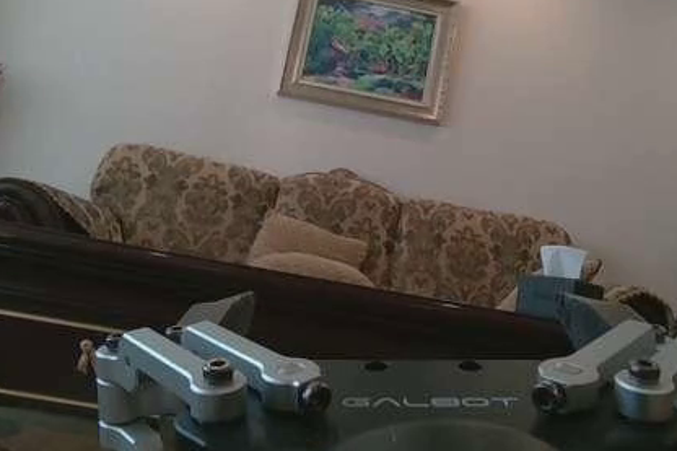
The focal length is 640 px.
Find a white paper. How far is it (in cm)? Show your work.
Position in the image: (563, 261)
Edge pixels: (542, 262), (583, 262)
Span in the image = 583 - 542 = 41 px
Physical span ≈ 7.9 cm
Depth = focal length × physical span / span in the image = 640 × 7.9 / 41 = 123.3 cm
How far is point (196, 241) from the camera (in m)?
2.546
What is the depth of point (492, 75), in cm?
319.1
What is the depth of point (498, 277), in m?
2.633
